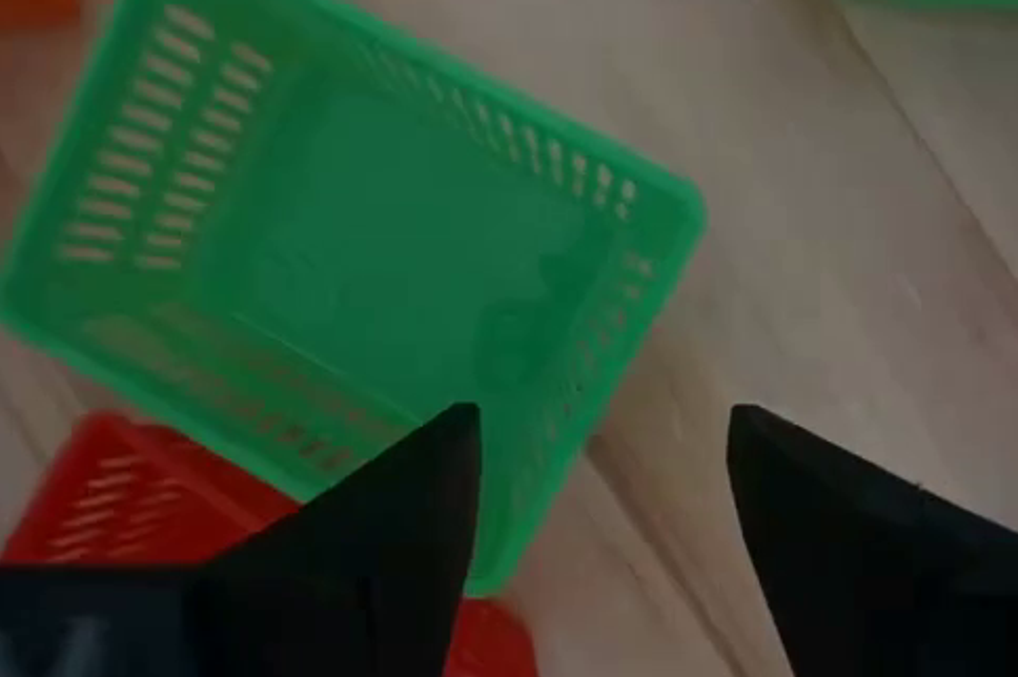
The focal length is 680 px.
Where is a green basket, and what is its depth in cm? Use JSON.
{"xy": [341, 253], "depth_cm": 22.2}
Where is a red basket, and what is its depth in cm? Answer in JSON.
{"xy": [131, 495], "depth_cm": 19.6}
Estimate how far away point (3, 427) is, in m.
0.239
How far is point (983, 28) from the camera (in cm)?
19.9
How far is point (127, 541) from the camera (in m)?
0.205
